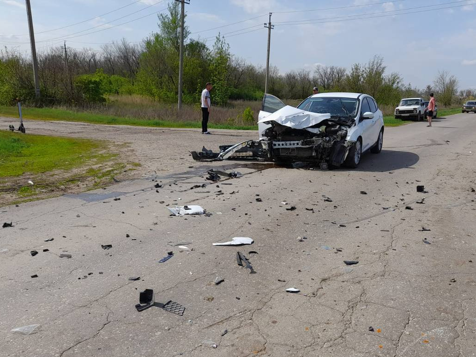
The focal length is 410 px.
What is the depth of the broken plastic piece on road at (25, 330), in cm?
330.0
